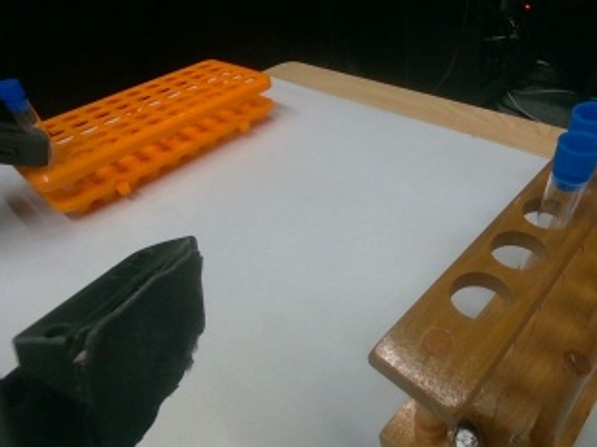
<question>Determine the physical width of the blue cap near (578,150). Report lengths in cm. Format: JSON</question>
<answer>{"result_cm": 1.4}</answer>
